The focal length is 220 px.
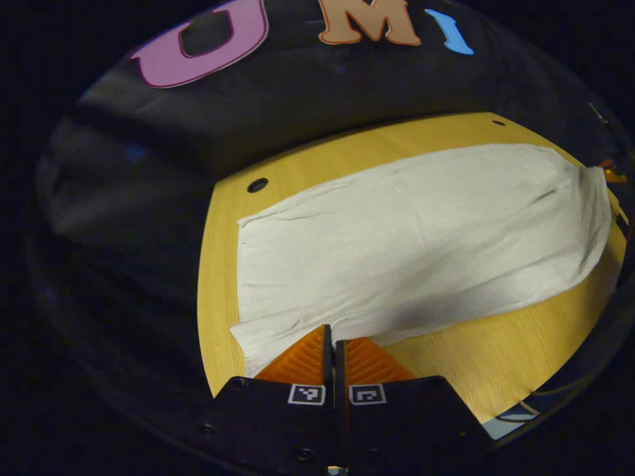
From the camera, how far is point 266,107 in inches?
14.01

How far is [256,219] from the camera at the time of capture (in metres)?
0.340

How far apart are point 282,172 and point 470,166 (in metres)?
0.364

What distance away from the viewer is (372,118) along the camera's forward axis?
1.425 ft

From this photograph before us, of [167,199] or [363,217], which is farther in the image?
[167,199]

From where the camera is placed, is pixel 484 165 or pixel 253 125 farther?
pixel 253 125

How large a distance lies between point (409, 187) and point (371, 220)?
0.092m

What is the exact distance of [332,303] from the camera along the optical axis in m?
0.216

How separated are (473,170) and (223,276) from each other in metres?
0.449

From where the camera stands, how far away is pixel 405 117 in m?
0.438

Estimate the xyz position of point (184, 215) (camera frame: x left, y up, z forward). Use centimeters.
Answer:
(35.8, 6.8, 48.4)

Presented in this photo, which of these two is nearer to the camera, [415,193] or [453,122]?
[415,193]

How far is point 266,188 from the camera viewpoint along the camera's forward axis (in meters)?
0.394

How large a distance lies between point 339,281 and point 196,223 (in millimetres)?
460

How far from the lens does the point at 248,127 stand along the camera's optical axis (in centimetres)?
38.3

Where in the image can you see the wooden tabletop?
(508, 357)

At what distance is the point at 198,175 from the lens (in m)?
0.442

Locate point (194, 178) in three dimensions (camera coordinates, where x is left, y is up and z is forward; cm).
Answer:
(30.7, 16.6, 44.5)

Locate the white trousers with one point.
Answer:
(417, 238)
